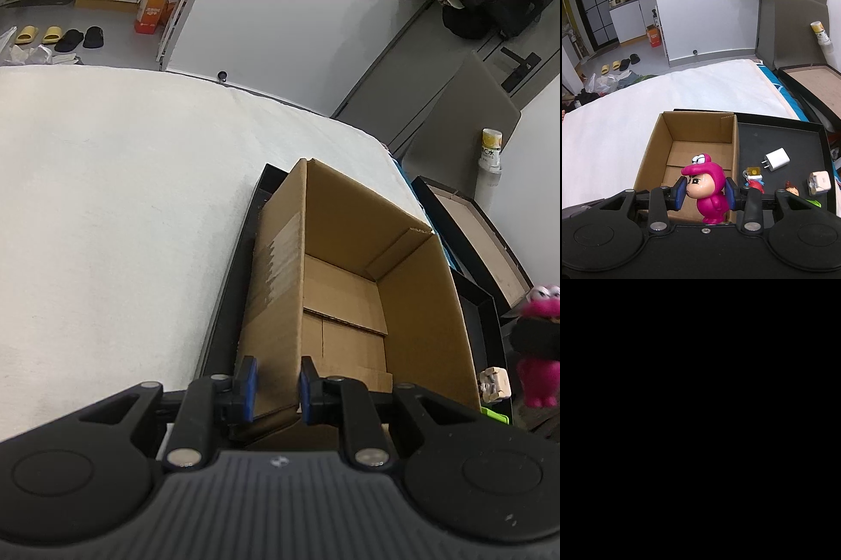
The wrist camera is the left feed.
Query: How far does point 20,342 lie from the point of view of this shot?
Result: around 0.164 m
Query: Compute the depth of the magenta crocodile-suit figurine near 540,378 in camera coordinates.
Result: around 0.119 m
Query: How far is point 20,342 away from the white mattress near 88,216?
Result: around 0.125 m
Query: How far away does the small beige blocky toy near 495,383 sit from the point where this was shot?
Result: around 0.334 m
